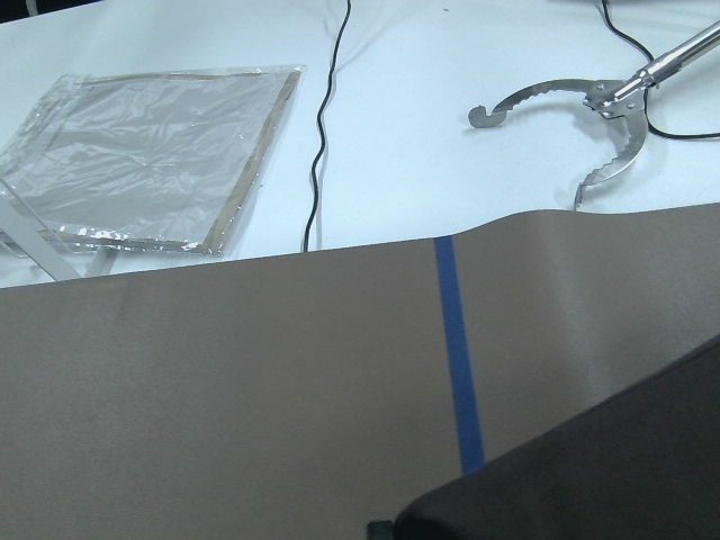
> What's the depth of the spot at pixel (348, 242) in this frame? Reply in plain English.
Relative to the camera, the spot at pixel (348, 242) sits at a depth of 0.45 m.
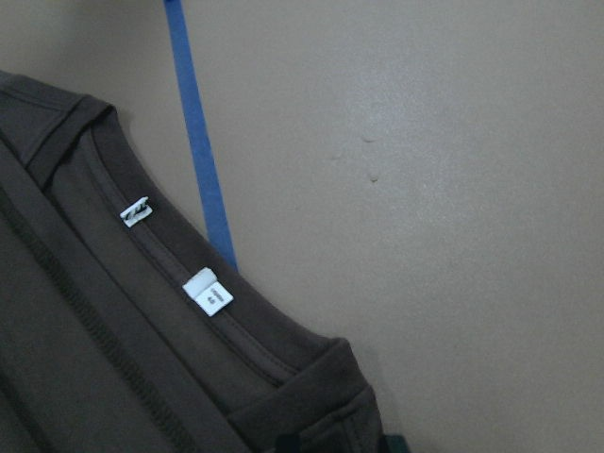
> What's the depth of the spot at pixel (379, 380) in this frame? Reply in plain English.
Relative to the camera, the spot at pixel (379, 380) sits at a depth of 0.17 m.
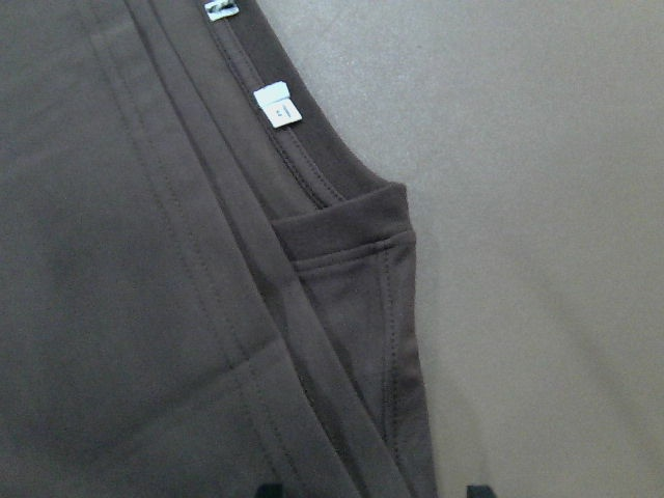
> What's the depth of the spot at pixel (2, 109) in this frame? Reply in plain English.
Relative to the camera, the spot at pixel (2, 109) sits at a depth of 0.20 m.
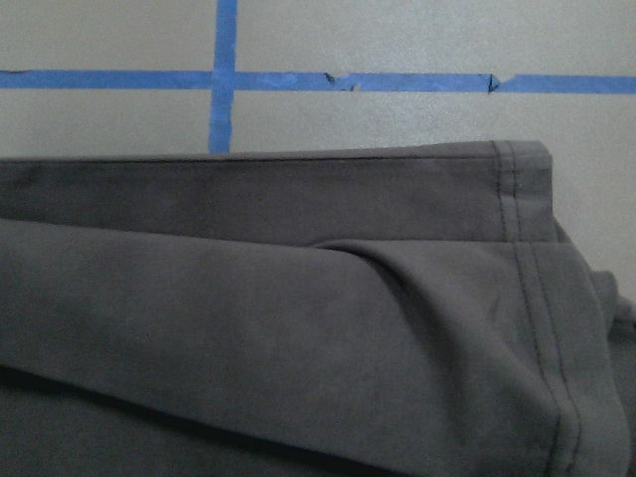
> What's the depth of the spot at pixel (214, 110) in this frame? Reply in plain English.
Relative to the camera, the spot at pixel (214, 110) sits at a depth of 0.21 m.
